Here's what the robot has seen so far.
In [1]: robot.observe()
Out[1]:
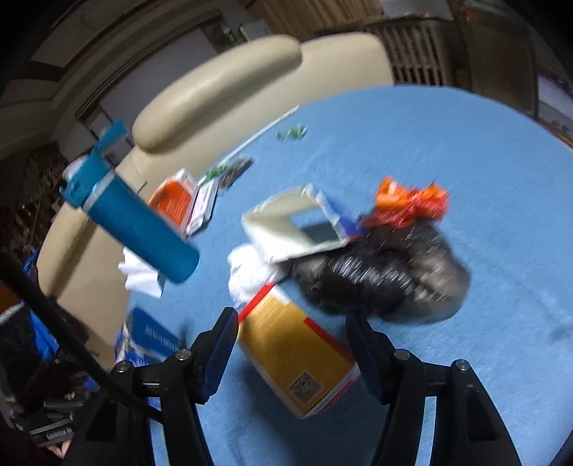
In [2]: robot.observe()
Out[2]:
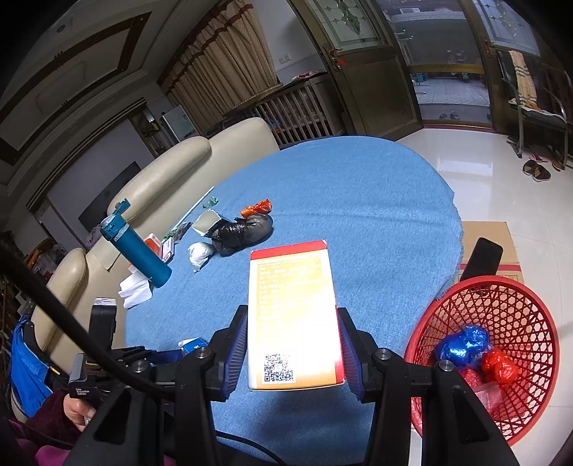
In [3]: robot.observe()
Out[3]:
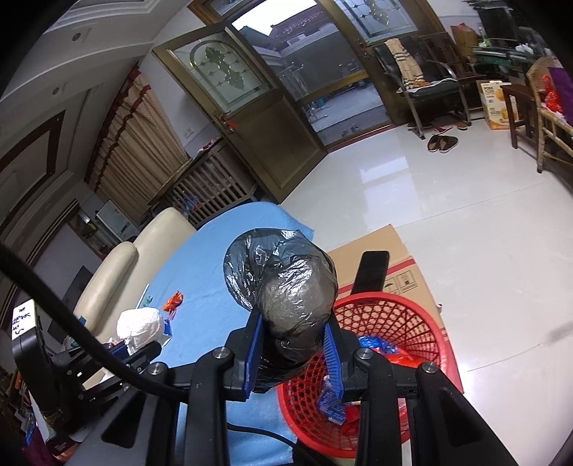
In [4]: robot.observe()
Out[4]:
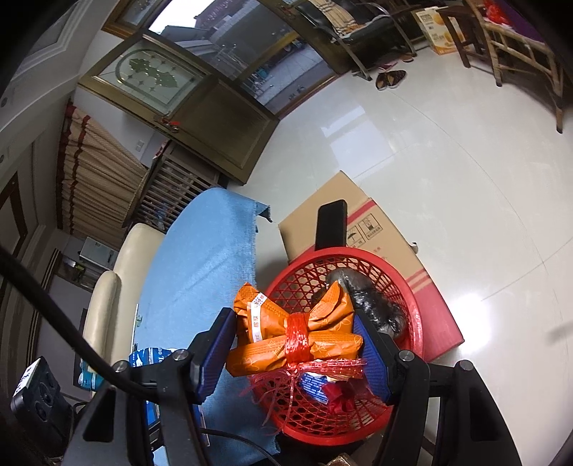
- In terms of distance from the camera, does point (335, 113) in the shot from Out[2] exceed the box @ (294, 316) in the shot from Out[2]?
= Yes.
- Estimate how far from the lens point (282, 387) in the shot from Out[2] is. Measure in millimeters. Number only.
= 91
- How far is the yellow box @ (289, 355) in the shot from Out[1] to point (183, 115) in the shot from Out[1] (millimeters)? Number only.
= 562
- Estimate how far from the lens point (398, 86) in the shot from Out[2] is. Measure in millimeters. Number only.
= 1478
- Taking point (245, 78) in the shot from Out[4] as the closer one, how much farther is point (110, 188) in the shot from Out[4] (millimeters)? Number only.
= 651
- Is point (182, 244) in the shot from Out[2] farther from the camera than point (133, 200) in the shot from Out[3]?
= No.
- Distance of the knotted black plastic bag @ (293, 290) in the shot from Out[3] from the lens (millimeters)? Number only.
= 104
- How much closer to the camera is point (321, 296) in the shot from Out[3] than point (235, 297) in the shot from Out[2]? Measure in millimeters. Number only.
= 236
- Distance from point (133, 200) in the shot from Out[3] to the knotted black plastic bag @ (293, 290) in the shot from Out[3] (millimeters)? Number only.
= 4474
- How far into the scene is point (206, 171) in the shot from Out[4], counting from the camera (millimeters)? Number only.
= 2062
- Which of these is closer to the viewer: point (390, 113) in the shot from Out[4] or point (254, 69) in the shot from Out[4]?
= point (390, 113) in the shot from Out[4]
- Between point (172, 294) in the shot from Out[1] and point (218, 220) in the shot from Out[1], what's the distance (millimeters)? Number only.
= 137
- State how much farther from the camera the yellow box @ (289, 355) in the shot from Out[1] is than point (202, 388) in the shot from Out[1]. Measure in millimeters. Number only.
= 58
